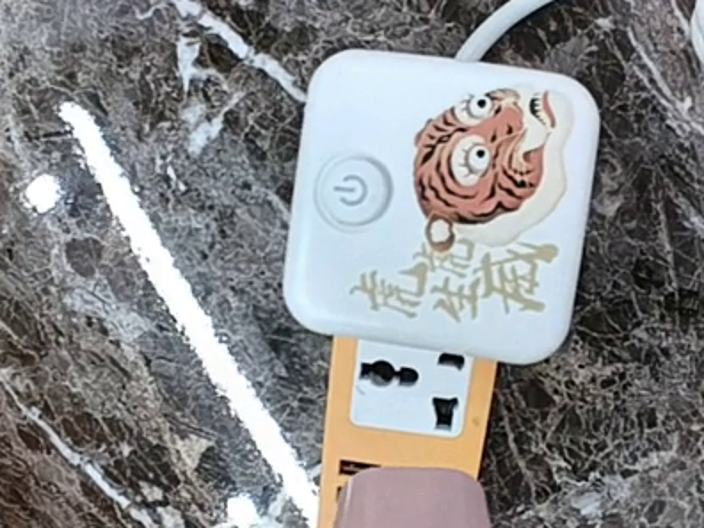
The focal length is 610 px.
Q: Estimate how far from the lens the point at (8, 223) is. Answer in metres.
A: 0.224 metres.
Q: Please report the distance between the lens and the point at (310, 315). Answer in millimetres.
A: 118 millimetres.
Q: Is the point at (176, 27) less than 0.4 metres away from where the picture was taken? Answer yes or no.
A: Yes.
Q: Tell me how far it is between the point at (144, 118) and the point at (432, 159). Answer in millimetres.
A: 141 millimetres.
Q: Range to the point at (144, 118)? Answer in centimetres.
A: 21.2 centimetres.
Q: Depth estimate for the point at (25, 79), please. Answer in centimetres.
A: 21.8 centimetres.
